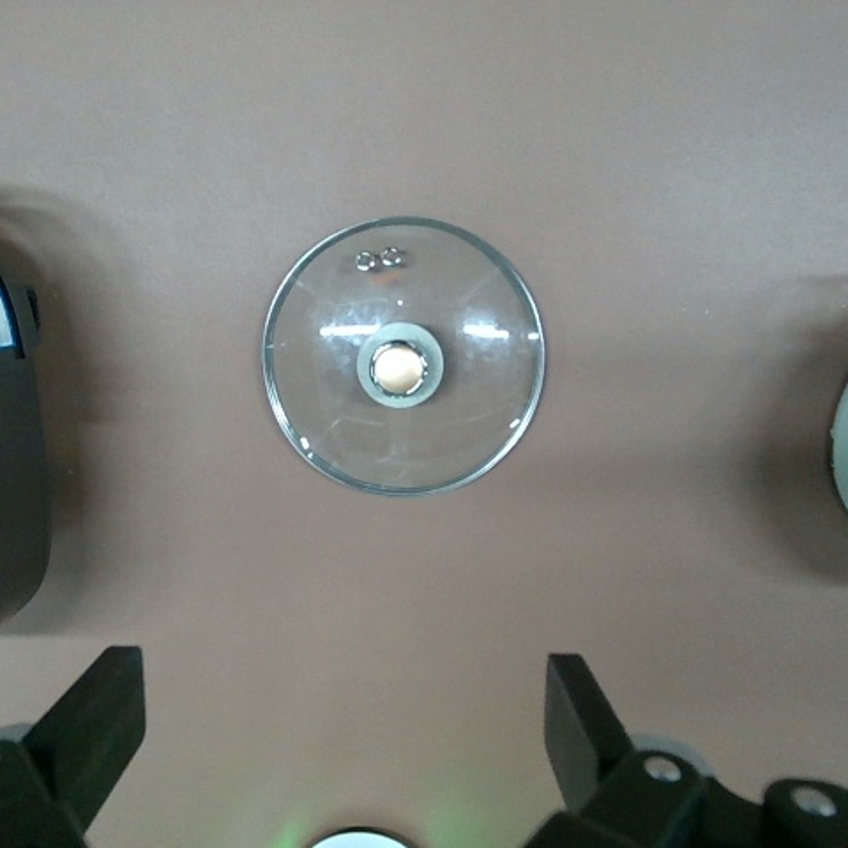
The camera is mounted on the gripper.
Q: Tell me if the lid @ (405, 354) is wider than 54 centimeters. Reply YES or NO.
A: NO
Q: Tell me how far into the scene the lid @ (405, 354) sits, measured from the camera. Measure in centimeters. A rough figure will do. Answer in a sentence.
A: I'd estimate 53 centimeters.
